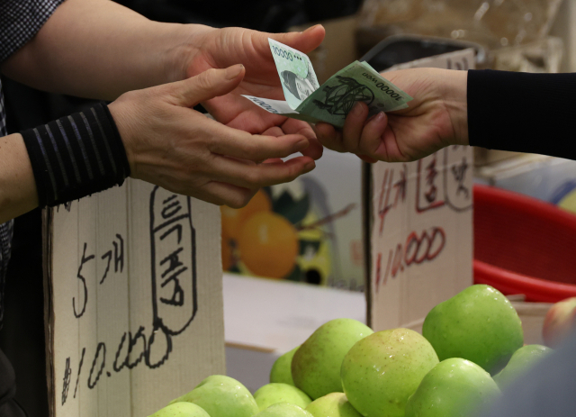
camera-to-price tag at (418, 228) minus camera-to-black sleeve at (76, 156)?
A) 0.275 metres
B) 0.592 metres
A

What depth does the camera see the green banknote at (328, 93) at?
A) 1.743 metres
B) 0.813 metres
B

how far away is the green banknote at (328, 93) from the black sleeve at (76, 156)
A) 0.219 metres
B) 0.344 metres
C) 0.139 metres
A

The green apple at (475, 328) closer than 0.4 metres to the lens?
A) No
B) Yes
A

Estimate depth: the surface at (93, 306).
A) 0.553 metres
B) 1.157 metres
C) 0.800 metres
C

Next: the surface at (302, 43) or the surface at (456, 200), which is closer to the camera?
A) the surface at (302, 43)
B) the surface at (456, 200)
A

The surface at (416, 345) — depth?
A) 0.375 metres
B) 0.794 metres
B

